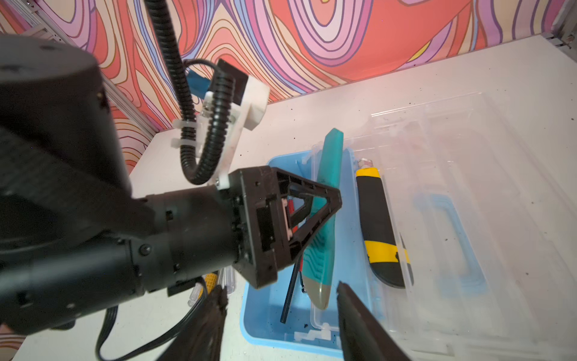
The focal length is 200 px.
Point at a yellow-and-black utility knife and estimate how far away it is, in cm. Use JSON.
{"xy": [379, 242], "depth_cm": 21.9}
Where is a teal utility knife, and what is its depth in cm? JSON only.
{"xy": [319, 252], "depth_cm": 17.2}
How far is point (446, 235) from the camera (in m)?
0.278
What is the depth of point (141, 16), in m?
0.546
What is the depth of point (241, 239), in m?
0.128
